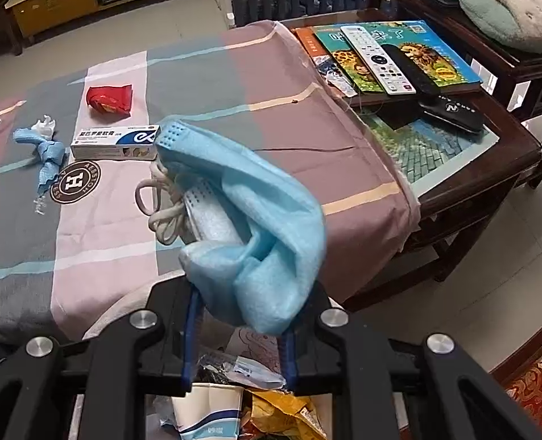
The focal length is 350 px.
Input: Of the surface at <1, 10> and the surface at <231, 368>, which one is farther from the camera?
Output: The surface at <1, 10>.
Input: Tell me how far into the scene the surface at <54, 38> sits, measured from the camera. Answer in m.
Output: 1.855 m.
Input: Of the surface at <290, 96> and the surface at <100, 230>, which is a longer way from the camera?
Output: The surface at <290, 96>.
